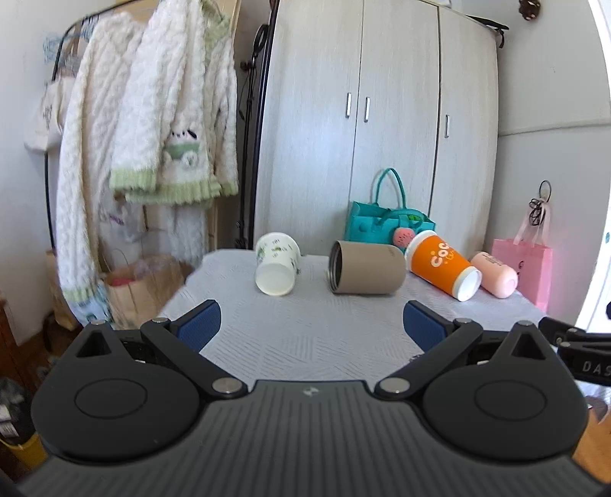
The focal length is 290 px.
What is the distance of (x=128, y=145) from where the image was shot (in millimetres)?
527

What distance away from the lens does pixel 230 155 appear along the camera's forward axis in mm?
933

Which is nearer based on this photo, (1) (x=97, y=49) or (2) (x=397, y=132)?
(1) (x=97, y=49)

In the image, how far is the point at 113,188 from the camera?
21.16 inches

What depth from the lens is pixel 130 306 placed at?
0.810 metres

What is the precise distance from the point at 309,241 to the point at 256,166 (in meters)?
0.345

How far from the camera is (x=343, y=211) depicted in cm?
107.6

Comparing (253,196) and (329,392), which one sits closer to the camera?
(329,392)

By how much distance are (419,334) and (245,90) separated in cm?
133.5

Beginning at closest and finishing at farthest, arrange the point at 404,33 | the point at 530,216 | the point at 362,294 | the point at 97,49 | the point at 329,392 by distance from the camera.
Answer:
the point at 329,392
the point at 362,294
the point at 97,49
the point at 530,216
the point at 404,33

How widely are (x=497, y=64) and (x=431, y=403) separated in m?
1.545

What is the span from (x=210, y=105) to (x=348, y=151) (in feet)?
1.699

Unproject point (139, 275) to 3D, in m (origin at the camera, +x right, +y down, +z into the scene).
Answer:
(-0.625, 0.148, 0.918)

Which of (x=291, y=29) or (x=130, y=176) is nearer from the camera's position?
(x=130, y=176)

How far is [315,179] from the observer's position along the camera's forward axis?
1.039 m

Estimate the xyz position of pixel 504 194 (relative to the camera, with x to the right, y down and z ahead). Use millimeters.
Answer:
(896, -190, 1068)

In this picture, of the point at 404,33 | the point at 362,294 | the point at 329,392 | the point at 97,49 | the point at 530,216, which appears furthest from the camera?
the point at 404,33

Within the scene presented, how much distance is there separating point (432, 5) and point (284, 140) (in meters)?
0.955

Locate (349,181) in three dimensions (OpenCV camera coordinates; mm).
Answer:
(153, -204, 1051)

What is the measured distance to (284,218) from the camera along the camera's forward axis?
1062mm

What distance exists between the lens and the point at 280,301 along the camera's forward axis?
0.371m

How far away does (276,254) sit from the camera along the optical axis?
1.277 ft

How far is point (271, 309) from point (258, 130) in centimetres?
78.1
